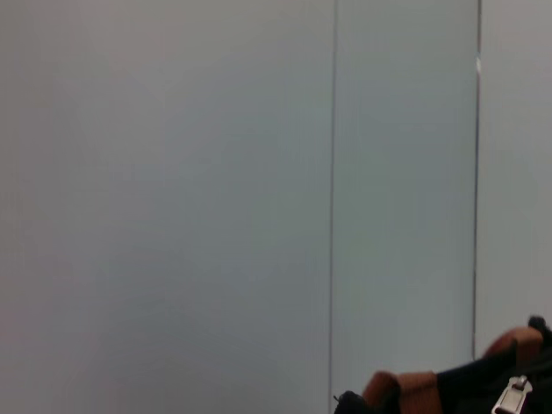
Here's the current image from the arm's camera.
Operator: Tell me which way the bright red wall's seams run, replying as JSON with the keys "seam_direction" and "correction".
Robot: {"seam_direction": "vertical", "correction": "The wall is pale grey, not bright red."}
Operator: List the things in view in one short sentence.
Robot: There is a pale panelled wall and, at the lower right, a black and brown item with a metal zip pull.
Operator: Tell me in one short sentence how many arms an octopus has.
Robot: An octopus has eight arms.
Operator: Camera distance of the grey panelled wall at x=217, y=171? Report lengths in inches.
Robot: 20.6 inches
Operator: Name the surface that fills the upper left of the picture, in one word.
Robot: Wall
